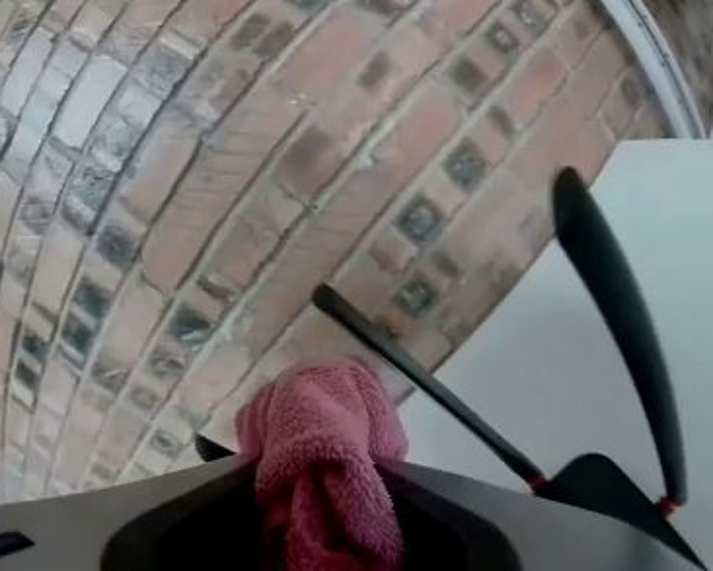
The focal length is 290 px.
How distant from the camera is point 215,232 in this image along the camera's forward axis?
0.286 meters

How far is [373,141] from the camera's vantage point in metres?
0.290

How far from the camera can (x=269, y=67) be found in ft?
0.826

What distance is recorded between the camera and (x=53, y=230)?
0.244 meters

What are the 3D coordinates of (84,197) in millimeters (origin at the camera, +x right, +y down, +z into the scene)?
(-302, -106, 245)

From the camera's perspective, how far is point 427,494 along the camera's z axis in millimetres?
67

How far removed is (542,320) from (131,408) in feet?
1.759

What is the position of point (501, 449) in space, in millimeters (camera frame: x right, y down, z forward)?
(87, 93, 150)

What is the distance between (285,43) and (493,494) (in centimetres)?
36.7

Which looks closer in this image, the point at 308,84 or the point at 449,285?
the point at 308,84

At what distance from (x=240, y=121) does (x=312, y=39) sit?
0.113 metres

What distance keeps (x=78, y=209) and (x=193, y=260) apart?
0.158m

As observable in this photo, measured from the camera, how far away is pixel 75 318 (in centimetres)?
27.6

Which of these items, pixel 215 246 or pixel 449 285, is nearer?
pixel 215 246

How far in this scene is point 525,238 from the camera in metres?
0.350

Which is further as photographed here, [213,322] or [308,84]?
[213,322]

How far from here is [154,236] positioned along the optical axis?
0.274 meters
